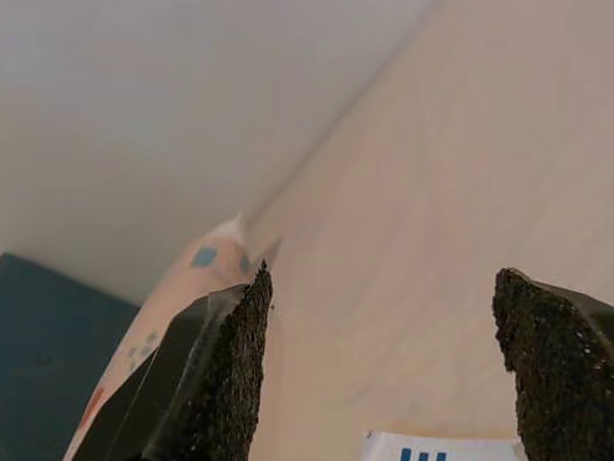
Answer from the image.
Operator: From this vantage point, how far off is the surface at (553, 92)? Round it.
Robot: ~0.43 metres
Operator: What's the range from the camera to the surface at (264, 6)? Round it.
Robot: ~0.84 metres
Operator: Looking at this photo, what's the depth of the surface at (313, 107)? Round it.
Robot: ~0.93 metres
